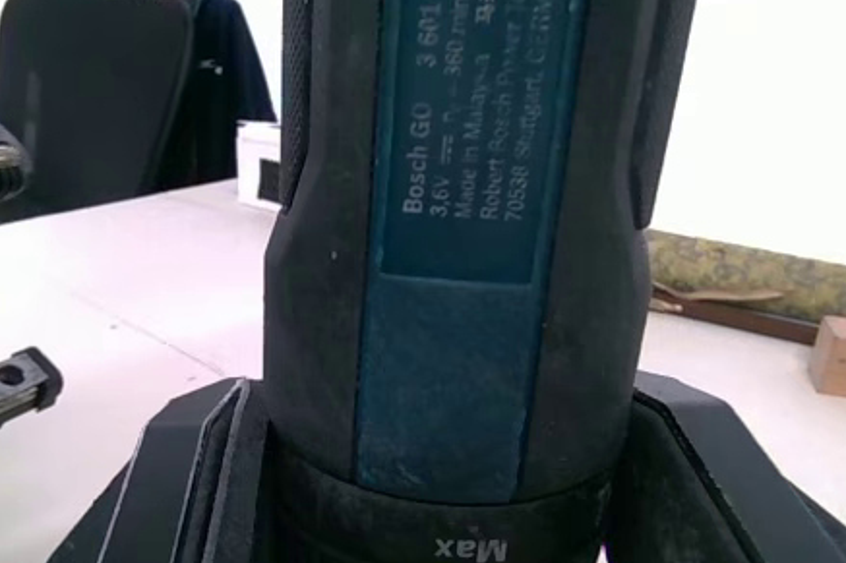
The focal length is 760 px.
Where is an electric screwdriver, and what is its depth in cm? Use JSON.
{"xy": [484, 60], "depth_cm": 6.0}
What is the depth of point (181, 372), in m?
0.409
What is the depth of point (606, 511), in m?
0.080
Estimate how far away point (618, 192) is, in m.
0.064
